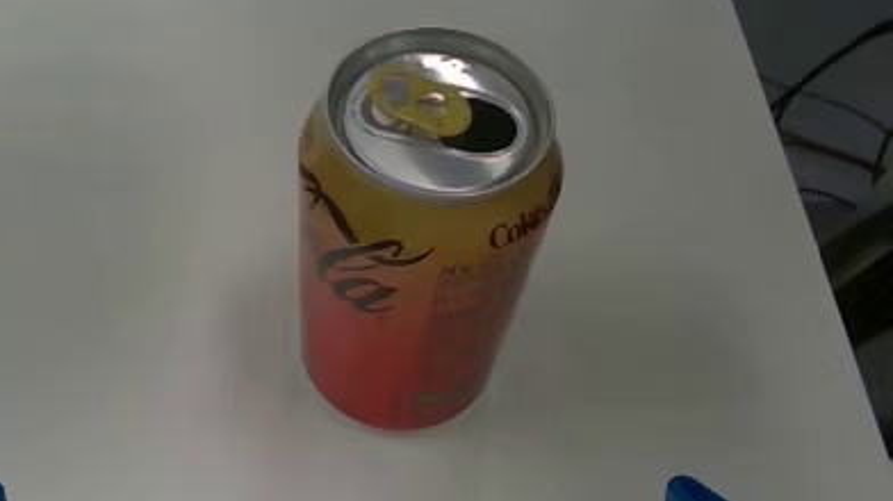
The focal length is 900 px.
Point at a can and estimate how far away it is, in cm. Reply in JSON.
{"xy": [424, 192], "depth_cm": 20.0}
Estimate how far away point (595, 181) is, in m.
0.359
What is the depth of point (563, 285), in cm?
33.0
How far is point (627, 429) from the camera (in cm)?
29.9
